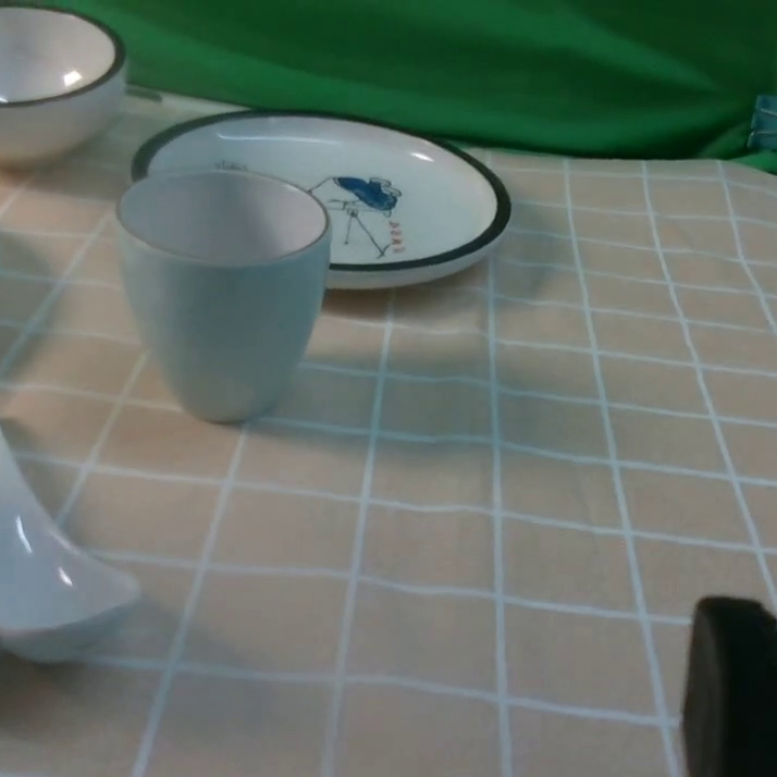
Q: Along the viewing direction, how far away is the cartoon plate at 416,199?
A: About 0.542 metres.
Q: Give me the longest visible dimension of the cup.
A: About 0.095 metres.
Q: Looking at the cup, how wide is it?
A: About 0.067 metres.
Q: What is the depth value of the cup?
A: About 0.382 metres.
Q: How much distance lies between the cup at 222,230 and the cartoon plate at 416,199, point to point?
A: About 0.179 metres.
